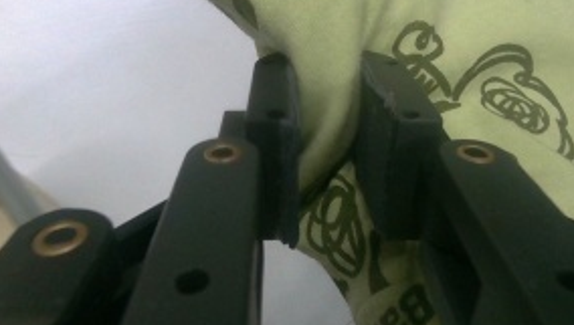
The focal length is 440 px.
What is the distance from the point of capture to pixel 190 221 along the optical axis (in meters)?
0.065

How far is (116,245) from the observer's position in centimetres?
6.9

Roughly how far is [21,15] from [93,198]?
0.125m

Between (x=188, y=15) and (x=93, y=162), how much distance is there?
0.102m

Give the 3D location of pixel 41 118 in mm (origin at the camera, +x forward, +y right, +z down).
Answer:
(233, -130, -24)

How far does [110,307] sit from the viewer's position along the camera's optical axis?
0.217ft

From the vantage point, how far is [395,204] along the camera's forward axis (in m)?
0.091

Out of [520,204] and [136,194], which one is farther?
[136,194]

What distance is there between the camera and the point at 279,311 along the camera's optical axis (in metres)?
0.208

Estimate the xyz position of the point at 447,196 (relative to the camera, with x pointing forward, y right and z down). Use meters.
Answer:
(0.075, 0.028, 0.006)

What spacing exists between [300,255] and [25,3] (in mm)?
218

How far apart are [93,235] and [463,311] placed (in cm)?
6.0

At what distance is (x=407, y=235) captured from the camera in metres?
0.094

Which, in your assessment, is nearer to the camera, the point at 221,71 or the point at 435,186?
the point at 435,186

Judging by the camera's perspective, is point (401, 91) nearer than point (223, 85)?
Yes

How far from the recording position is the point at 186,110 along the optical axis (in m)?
0.238

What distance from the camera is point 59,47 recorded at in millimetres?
247
